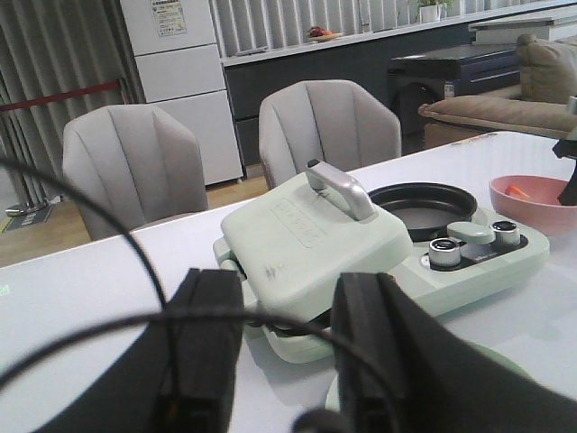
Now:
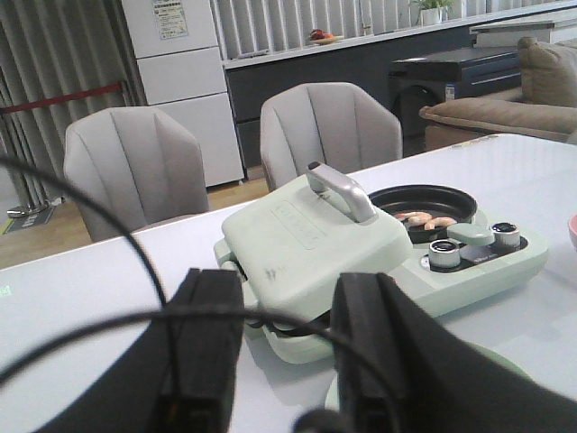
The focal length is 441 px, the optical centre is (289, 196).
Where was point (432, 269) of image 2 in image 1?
[432, 267]
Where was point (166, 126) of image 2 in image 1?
[164, 124]
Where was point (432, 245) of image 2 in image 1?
[432, 244]
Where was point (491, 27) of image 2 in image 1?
[490, 24]
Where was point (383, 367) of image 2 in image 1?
on the gripper
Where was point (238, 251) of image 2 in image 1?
[237, 249]
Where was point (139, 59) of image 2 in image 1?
[137, 56]
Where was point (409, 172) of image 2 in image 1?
[409, 170]
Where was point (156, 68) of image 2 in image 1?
[154, 65]
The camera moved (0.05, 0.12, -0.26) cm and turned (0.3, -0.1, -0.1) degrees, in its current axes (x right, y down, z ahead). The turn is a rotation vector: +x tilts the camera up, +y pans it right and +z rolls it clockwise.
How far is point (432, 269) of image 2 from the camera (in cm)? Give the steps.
In image 1: (432, 267)
Lens distortion: small
Without the rotation = (432, 267) rotated by (-0.3, 0.1, 0.1) degrees = (433, 270)
Disparity in x = 433 - 432 = 1 px, too small to triangulate
Estimated depth ≈ 49.6 cm
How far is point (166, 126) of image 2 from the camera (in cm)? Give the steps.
In image 1: (164, 124)
Lens distortion: small
Without the rotation = (164, 124) rotated by (-0.3, 0.1, 0.1) degrees = (165, 126)
Disparity in x = 165 - 166 = -1 px, too small to triangulate
Estimated depth ≈ 169.5 cm
